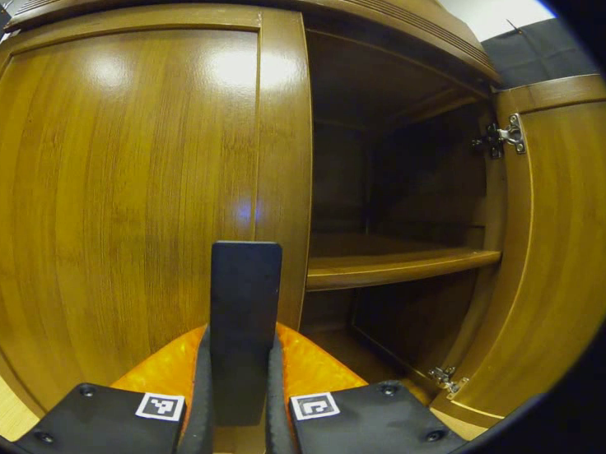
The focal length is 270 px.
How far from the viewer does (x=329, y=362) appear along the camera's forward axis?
107mm

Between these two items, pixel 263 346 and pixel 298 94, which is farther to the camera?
pixel 298 94

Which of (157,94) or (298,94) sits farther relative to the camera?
(298,94)

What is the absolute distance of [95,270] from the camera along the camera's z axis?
0.401ft

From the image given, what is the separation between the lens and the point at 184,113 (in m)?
0.130

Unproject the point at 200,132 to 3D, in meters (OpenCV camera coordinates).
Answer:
(-0.058, -0.062, 0.135)

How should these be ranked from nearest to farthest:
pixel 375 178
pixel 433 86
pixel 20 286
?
pixel 20 286 → pixel 433 86 → pixel 375 178

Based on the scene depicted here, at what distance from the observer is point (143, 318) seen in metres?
0.137

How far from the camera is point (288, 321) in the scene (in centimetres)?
16.1

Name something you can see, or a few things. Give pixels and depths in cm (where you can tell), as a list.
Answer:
- dark flat handle (246,276): 11.5 cm
- shelf (394,261)

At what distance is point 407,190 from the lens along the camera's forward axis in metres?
0.446

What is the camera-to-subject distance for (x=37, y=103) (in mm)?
87

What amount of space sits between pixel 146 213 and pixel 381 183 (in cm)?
47.3

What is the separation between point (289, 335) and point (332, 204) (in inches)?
16.97

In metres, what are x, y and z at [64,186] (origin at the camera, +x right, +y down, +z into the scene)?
(-0.140, -0.025, 0.108)

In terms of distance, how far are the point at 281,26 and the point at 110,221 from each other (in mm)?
195

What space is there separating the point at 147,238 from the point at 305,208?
0.319 feet

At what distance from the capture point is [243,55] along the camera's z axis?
0.136m
